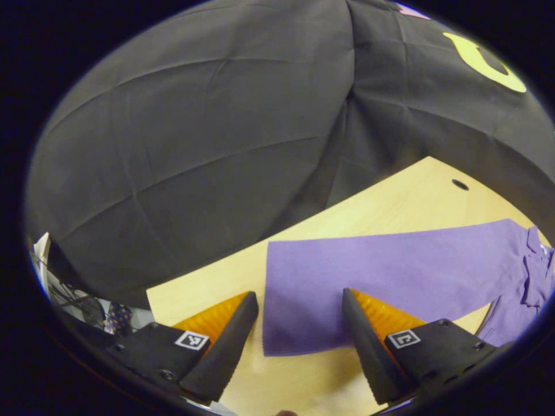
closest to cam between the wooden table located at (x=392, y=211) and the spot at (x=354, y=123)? Pretty sure it's the wooden table located at (x=392, y=211).
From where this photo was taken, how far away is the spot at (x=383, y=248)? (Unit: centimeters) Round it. Somewhere near 18 cm.
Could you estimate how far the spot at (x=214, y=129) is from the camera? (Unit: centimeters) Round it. I'd estimate 56 cm.
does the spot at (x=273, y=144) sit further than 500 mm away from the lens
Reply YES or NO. YES.
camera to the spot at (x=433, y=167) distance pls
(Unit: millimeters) I'd say 395 mm.
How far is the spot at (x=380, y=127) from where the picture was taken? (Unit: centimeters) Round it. Approximately 66 cm.
